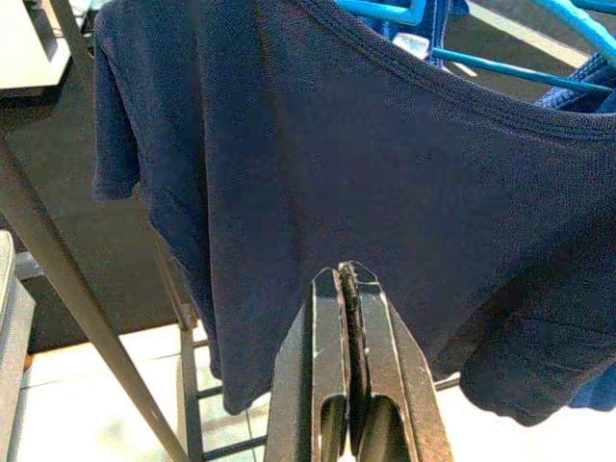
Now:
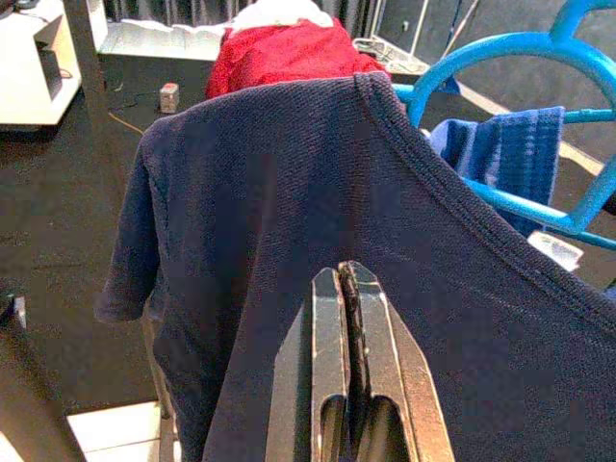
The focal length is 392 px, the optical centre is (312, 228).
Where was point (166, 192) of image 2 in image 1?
[123, 69]
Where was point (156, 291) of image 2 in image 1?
[136, 173]
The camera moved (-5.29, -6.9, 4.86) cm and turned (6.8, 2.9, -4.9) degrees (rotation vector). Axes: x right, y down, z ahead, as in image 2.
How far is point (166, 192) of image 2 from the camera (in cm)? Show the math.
Same point in image 1: (123, 69)
Lens distortion: small
Corrected for the turn = (123, 69) rotated by (-6.8, -2.9, 4.9) degrees = (119, 102)
Disparity in y = 102 − 192 = -90 px
Pixels from centre = 102 − 228 = -126 px
Depth = (focal length × move down − pixels from centre × move ahead) / disparity = (392 × (-6.9) − (-126) × 4.86) / (-90) = (-2704.8 − (-612.36)) / (-90) = -2092.44 / (-90) = 23.2 cm
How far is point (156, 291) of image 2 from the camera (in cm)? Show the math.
Same point in image 1: (136, 173)
Lens distortion: small
Corrected for the turn = (136, 173) rotated by (-6.8, -2.9, 4.9) degrees = (117, 203)
Disparity in y = 203 − 291 = -88 px
Pixels from centre = 203 − 228 = -25 px
Depth = (focal length × move down − pixels from centre × move ahead) / disparity = (392 × (-6.9) − (-25) × 4.86) / (-88) = (-2704.8 − (-121.5)) / (-88) = -2583.3 / (-88) = 29.4 cm
